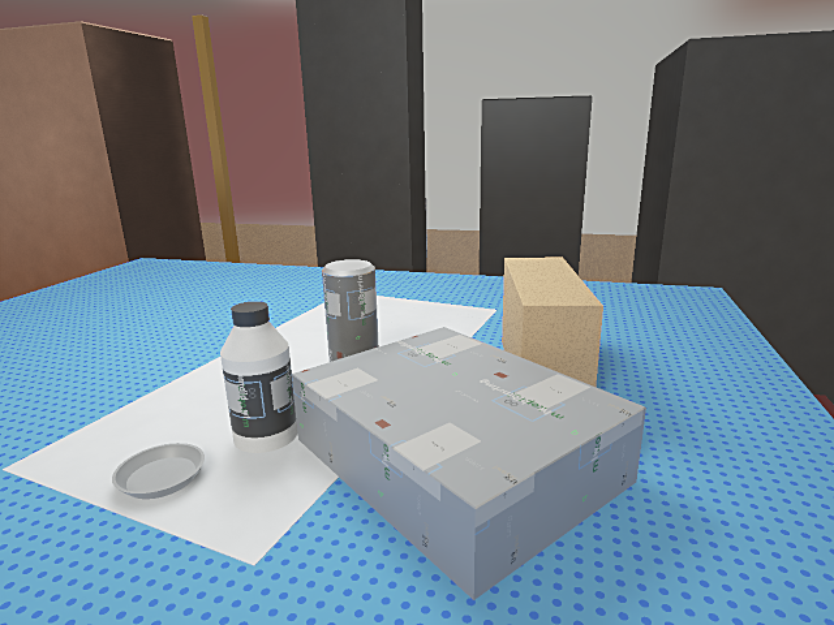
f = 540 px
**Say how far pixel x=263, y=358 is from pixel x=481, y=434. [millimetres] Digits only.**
191

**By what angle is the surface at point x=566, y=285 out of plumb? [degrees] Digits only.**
90

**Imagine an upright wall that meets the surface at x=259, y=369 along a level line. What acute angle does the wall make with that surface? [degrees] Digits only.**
0

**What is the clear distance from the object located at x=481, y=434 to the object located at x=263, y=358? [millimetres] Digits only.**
5

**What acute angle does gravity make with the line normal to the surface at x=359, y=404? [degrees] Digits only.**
0

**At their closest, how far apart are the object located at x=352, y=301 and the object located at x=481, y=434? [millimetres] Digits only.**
32

